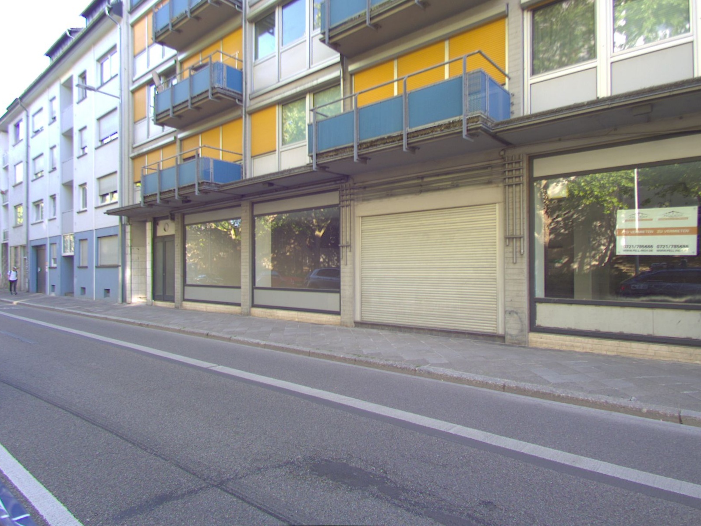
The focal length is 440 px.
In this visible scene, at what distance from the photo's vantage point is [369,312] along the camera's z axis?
10.2 metres

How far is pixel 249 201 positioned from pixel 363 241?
447 centimetres

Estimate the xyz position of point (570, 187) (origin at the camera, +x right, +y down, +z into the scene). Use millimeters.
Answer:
(3927, -1315, 7980)

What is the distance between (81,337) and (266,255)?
539 centimetres

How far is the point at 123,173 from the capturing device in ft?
60.7

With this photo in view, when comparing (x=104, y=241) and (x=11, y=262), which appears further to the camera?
(x=11, y=262)

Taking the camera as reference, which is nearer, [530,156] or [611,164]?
[611,164]

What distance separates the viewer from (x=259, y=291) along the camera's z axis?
12.8 metres

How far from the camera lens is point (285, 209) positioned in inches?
477

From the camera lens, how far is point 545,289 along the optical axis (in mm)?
8386

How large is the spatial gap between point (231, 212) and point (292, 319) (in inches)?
165

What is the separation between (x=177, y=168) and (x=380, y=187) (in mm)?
6689

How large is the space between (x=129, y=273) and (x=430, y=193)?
14.2 meters

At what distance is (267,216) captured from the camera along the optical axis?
13065 mm

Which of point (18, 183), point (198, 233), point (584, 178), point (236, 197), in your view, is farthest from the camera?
point (18, 183)

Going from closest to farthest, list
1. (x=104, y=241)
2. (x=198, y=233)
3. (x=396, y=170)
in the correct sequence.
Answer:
(x=396, y=170) < (x=198, y=233) < (x=104, y=241)

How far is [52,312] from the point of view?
57.2 feet

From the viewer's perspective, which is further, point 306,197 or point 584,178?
point 306,197

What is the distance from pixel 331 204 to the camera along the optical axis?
11.0m

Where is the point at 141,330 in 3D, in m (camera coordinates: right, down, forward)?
(-5.67, 1.78, 11.62)

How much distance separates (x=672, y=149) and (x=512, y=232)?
254 centimetres

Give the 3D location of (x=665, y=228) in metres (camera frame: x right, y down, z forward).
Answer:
(4.75, -0.51, 6.81)

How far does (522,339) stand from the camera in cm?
795
